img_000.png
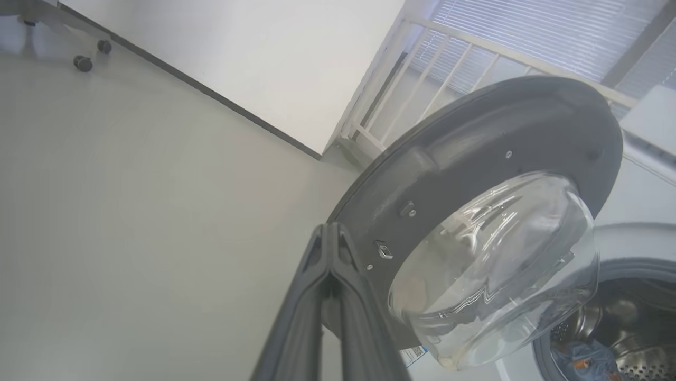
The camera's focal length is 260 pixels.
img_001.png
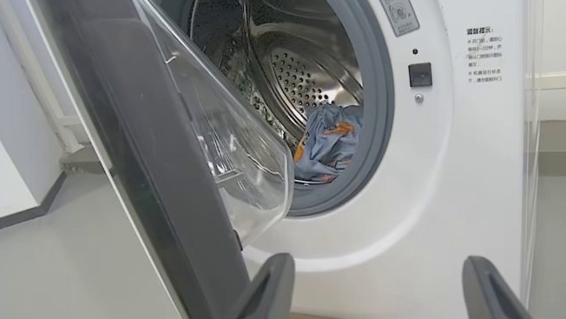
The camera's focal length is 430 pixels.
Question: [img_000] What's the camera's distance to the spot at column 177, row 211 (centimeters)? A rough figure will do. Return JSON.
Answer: {"result_cm": 79}

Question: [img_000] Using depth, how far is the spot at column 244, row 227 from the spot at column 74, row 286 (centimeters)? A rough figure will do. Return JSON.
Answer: {"result_cm": 45}

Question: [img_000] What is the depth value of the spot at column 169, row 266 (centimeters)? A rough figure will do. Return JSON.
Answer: {"result_cm": 62}

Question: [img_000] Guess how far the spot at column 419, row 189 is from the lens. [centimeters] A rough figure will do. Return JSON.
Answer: {"result_cm": 21}

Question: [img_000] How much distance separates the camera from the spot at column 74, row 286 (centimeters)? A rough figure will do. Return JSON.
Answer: {"result_cm": 48}

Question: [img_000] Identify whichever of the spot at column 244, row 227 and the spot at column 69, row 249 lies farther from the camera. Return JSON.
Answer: {"result": "spot at column 244, row 227"}

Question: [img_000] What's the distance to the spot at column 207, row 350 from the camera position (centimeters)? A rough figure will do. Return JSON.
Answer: {"result_cm": 51}

